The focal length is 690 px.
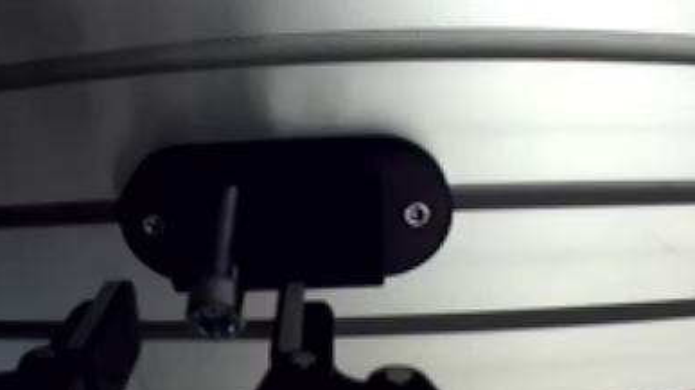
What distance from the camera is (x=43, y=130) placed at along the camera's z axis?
0.677 feet

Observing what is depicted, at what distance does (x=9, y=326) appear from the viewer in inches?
9.87

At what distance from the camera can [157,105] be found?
0.204m

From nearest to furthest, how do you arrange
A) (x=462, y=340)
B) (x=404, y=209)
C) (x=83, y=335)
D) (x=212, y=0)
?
(x=83, y=335) < (x=212, y=0) < (x=404, y=209) < (x=462, y=340)

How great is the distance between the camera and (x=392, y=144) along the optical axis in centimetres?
20.5

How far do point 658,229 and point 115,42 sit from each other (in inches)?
7.43

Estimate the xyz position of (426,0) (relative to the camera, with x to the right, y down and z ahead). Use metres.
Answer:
(0.022, -0.055, 0.189)

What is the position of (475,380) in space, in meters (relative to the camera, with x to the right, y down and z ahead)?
(0.049, 0.070, 0.254)

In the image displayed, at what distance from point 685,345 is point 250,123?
18.8 centimetres

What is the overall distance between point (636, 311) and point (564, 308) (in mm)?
30

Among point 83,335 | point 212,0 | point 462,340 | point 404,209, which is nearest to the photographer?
point 83,335

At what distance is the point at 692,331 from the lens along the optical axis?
24.5cm

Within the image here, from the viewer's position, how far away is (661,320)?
24.3 cm

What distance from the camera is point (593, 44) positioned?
20.0cm

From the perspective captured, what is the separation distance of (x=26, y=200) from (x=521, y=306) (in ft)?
0.580

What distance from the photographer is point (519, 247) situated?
227 millimetres

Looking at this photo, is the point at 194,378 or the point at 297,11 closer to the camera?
the point at 297,11

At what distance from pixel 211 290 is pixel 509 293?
4.29 inches

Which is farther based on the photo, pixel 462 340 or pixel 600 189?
pixel 462 340

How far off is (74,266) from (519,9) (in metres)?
0.171

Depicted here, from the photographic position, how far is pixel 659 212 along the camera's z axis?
0.221m

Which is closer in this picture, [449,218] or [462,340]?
[449,218]

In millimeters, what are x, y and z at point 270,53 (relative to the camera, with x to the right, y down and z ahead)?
(-23, -42, 202)
